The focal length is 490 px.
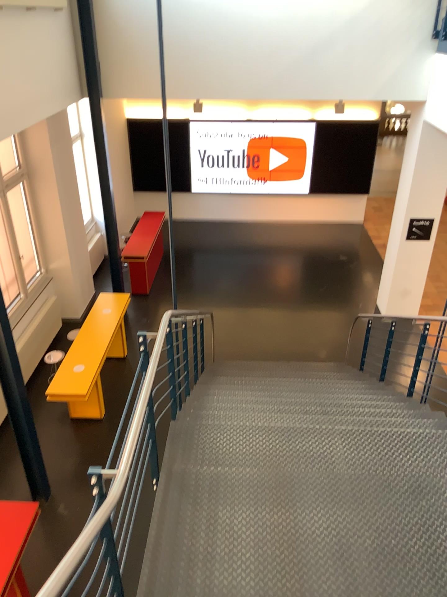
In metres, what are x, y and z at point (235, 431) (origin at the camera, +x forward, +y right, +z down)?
(3.46, 0.09, 0.98)

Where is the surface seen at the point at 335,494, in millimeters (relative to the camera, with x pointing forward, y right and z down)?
(2906, 664, 1189)

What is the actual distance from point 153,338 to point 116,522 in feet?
2.91

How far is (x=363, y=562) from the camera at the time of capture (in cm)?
255

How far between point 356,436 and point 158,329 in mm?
1618

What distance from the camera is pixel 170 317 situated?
9.32 ft

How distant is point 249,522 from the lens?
9.02 ft

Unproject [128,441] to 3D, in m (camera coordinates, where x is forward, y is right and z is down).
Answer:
(2.06, -0.39, 0.62)

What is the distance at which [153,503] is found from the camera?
111 inches

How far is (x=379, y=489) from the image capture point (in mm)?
2934

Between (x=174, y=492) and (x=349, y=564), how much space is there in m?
1.04

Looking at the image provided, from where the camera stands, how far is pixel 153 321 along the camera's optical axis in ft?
8.87

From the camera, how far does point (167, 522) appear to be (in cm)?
275

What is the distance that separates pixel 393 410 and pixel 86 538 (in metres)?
3.21

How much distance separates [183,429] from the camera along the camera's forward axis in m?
3.45

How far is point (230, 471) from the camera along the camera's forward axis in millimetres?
3062
